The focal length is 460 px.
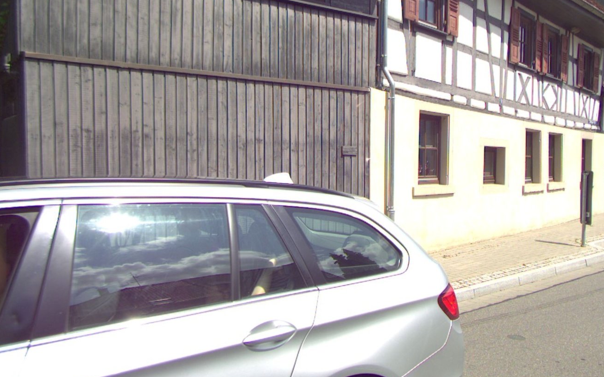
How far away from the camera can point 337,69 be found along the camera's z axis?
647 centimetres

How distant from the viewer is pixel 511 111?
1038 centimetres

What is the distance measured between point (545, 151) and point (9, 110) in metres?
12.4

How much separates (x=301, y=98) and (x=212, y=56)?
1.30 meters

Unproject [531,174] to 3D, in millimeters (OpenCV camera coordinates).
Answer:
(5581, -326, 11219)

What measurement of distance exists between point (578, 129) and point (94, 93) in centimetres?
1346

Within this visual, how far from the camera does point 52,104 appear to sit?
4.55 meters

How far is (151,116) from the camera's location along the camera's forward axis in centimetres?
511

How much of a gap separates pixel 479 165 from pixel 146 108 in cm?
652

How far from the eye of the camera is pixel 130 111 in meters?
4.96

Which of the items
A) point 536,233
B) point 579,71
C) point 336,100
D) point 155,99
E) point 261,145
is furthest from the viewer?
point 579,71

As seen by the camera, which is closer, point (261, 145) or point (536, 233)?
point (261, 145)

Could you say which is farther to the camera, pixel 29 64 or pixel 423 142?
pixel 423 142

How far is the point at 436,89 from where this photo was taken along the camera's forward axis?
8211 millimetres

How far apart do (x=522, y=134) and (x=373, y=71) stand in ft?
20.0

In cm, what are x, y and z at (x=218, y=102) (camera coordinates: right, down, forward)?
(-102, -101, 549)

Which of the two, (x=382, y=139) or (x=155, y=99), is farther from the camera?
(x=382, y=139)

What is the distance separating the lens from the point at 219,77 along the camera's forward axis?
5458 mm

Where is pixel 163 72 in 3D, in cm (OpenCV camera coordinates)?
(-159, -127, 515)

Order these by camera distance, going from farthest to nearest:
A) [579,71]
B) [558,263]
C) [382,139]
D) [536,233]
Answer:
[579,71], [536,233], [558,263], [382,139]

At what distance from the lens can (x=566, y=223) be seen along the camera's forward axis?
37.9ft

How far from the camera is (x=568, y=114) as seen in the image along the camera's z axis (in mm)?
13218

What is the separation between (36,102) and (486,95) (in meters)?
8.25
